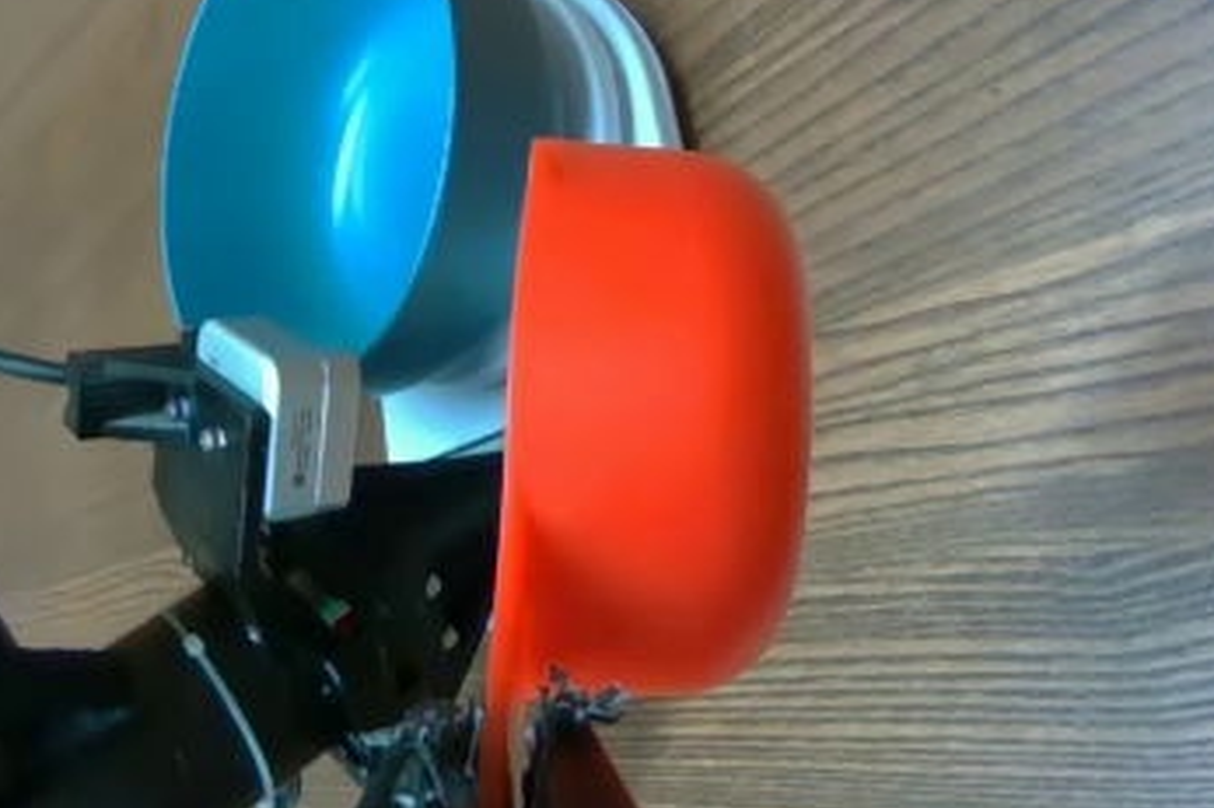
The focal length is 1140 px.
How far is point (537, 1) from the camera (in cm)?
35.1
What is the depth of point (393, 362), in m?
0.32
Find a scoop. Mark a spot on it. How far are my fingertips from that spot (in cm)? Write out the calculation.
Where the fingertips would meet: at (523, 765), depth: about 9.5 cm
Scoop: at (655, 400), depth: about 10.4 cm
Forward = object depth - fingertip depth = 10.4 - 9.5 = 0.9 cm
Right of the fingertips: about 1.2 cm
Down from the fingertips: about -3.0 cm
Straight-line distance = sqrt(forward^2 + right^2 + down^2) = sqrt(0.9^2 + 1.2^2 + (-3.0)^2) = 3.4 cm
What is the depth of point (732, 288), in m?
0.11
